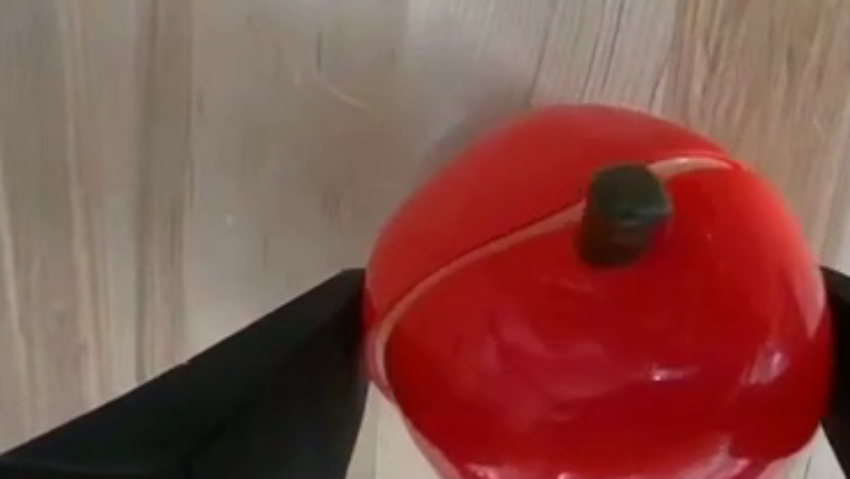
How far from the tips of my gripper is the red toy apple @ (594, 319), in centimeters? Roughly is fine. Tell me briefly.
Approximately 3 cm.

